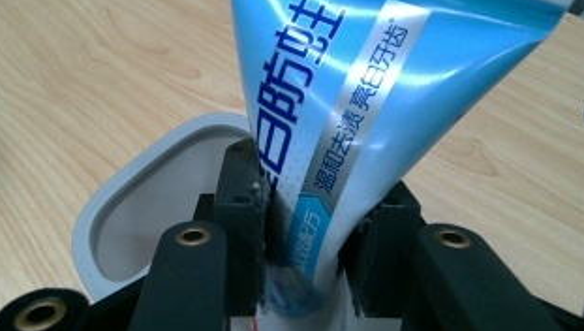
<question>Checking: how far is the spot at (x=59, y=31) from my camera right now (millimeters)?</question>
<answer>approx. 350 mm</answer>
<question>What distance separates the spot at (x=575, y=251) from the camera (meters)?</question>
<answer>approx. 0.234 m</answer>
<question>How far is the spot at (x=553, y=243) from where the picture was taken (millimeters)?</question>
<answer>approx. 236 mm</answer>
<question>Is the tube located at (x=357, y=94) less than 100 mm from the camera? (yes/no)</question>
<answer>yes</answer>
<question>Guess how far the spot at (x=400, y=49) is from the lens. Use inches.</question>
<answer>approx. 2.7 in</answer>
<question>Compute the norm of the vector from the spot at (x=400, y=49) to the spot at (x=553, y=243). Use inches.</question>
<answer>approx. 8.6 in</answer>
